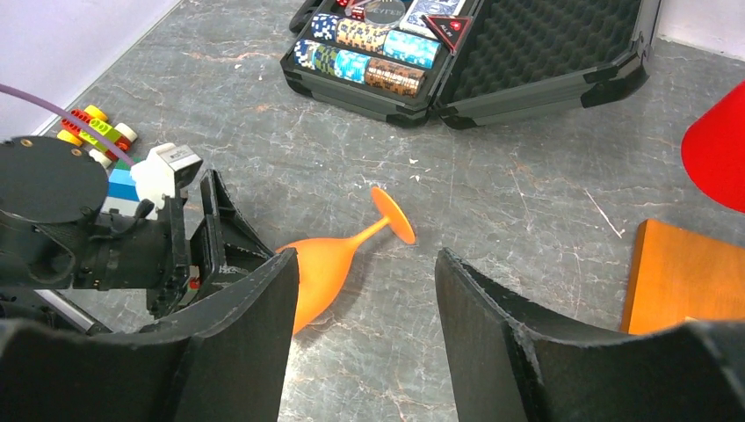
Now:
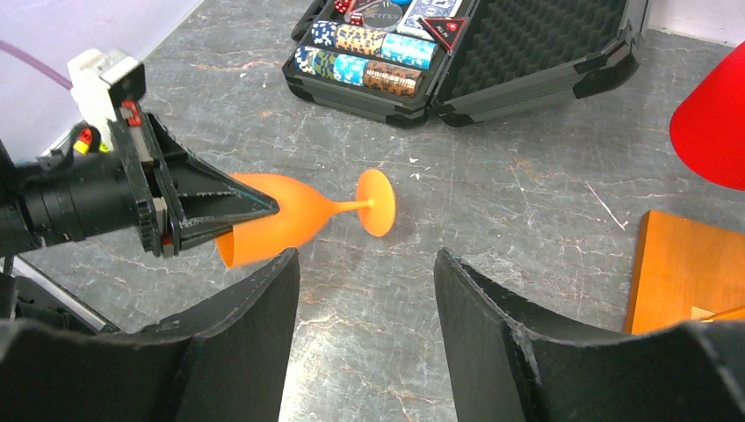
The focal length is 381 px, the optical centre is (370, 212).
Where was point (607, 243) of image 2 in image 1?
[604, 251]
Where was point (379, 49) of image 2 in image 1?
[382, 46]
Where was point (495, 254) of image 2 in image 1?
[494, 259]
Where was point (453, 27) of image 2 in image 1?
[457, 26]
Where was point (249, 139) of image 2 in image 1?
[245, 134]
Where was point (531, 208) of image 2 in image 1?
[531, 214]
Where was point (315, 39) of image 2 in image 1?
[315, 32]
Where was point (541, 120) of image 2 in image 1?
[542, 124]
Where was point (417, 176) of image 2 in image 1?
[417, 177]
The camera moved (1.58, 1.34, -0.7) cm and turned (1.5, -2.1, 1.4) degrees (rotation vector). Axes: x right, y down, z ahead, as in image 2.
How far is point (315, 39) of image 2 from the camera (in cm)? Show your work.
In image 1: (315, 32)
Lens distortion: small
Corrected for the turn = (315, 32) rotated by (-1.5, 2.1, -1.4) degrees = (326, 46)
Disparity in x = 326 - 315 = 11 px
Pixels from centre = 326 - 370 = -44 px
Depth = (focal length * move right - pixels from centre * move ahead) / disparity = (381 * 1.58 - (-44) * (-0.7)) / 11 = (601.98 - 30.8) / 11 = 571.18 / 11 = 51.9 cm
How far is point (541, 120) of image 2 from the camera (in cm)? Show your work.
In image 1: (542, 124)
Lens distortion: small
Corrected for the turn = (542, 124) rotated by (-1.5, 2.1, -1.4) degrees = (556, 129)
Disparity in x = 556 - 541 = 15 px
Pixels from centre = 556 - 370 = 186 px
Depth = (focal length * move right - pixels from centre * move ahead) / disparity = (381 * 1.58 - 186 * (-0.7)) / 15 = (601.98 - (-130.2)) / 15 = 732.18 / 15 = 48.8 cm
